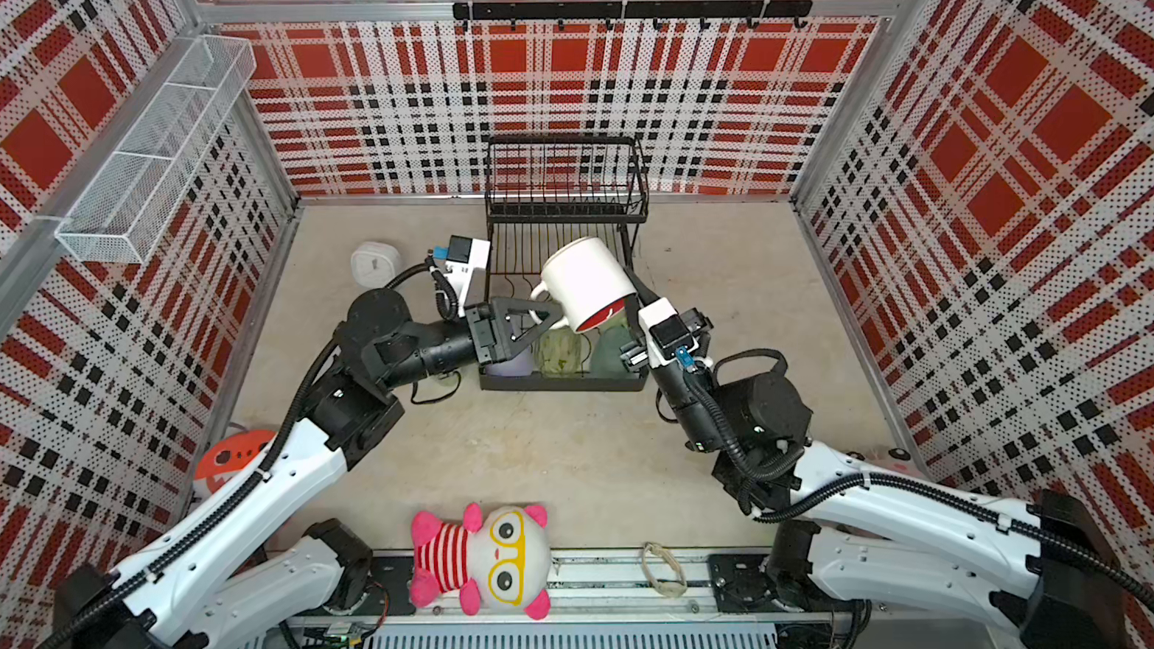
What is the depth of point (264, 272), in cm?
116.1
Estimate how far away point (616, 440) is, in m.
0.884
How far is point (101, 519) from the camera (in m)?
0.721
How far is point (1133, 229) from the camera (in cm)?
59.1
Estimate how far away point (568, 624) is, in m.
0.732
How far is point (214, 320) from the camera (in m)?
0.992
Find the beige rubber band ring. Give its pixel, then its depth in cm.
(668, 589), 73.0 cm
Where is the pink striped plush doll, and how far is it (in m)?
(505, 561), 0.703 m
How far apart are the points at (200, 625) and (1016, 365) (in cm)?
100.3
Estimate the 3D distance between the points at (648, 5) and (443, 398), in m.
0.719
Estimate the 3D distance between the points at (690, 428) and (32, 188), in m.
0.788
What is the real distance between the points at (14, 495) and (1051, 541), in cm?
99.4
